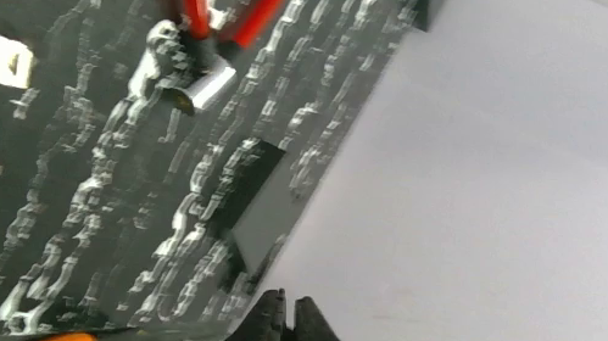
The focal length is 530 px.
[INFO] fingertips to the key at column 5, row 57 along approach axis: 12 cm
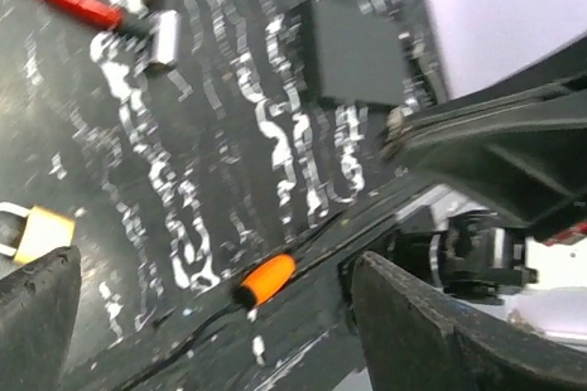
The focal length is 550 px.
[INFO] fingertips to the padlock along approach axis: 13 cm
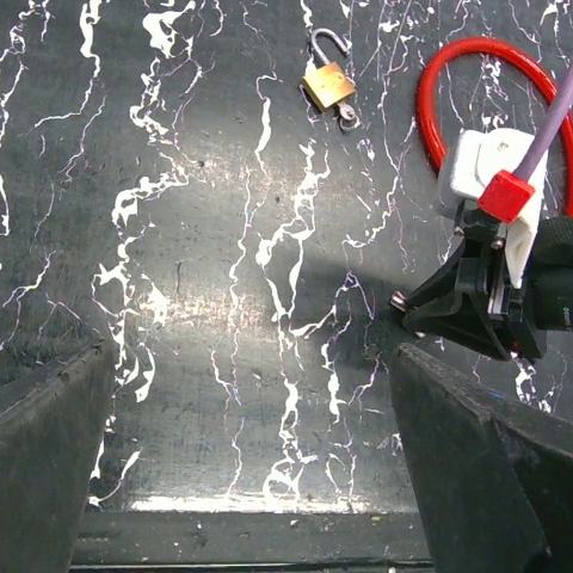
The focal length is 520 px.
[INFO] fingertips to the small brass padlock along approach axis: 32 cm
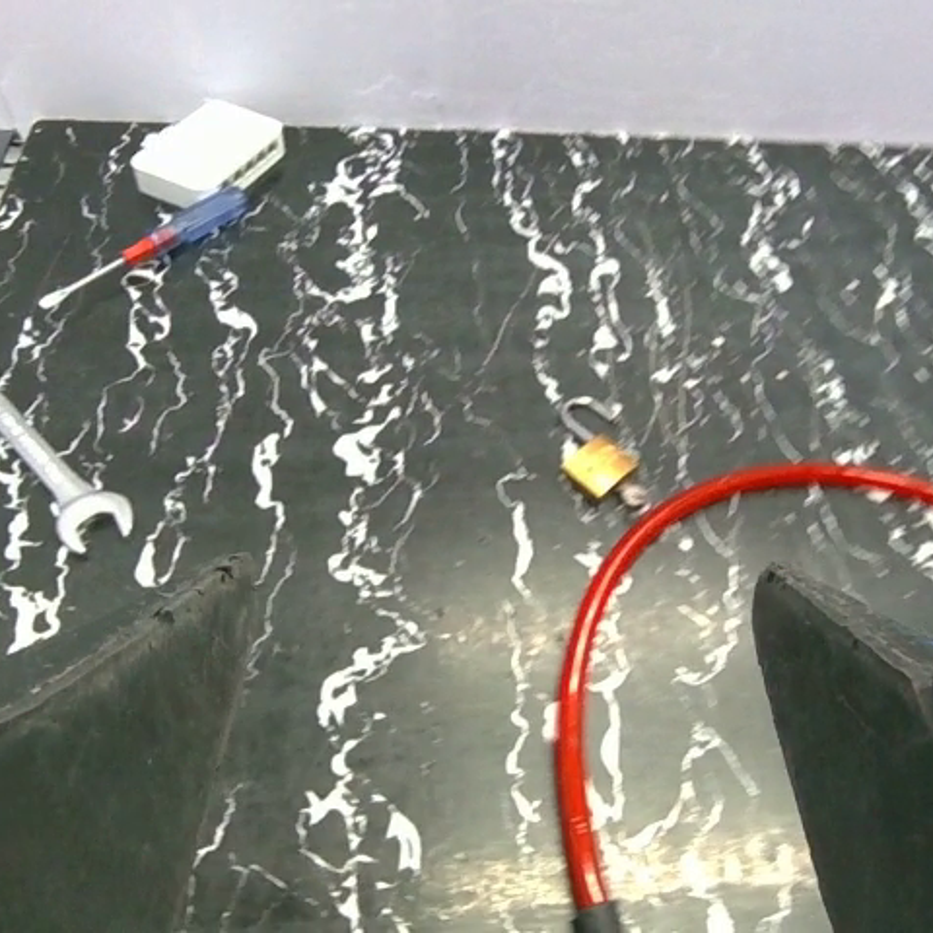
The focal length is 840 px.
[INFO] fingertips to the brass padlock along approach axis: 24 cm
